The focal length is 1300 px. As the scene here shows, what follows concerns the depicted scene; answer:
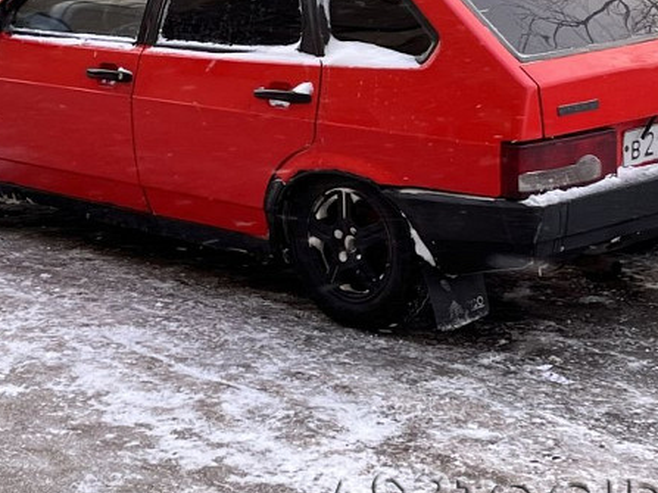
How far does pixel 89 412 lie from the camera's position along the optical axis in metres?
4.19

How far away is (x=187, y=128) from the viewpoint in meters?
5.19

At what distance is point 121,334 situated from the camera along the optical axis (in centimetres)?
493

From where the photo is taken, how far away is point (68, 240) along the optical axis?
6417 mm

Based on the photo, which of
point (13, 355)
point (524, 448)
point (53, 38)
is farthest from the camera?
point (53, 38)

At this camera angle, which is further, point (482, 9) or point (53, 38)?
point (53, 38)

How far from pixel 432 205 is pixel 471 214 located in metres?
0.17

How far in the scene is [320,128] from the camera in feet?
15.6

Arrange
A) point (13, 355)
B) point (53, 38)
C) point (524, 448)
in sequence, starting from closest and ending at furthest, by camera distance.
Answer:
point (524, 448) < point (13, 355) < point (53, 38)

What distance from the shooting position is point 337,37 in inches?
187

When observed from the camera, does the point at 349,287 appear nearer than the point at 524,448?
No

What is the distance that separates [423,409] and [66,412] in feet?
3.77

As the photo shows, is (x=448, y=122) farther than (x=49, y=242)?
No

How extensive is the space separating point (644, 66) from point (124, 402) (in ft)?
6.84

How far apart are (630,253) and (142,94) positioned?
235cm

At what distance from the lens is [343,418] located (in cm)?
414

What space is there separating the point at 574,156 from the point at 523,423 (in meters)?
0.89

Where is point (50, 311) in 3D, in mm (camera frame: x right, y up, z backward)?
(-1120, -261, -5225)

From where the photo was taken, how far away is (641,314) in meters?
5.20

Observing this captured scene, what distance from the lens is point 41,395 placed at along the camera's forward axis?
14.2 ft

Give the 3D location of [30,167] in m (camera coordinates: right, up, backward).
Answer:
(-1.37, 0.36, -5.93)

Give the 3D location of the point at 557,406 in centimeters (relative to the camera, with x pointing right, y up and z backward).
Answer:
(73, -52, -424)

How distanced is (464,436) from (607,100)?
4.05ft
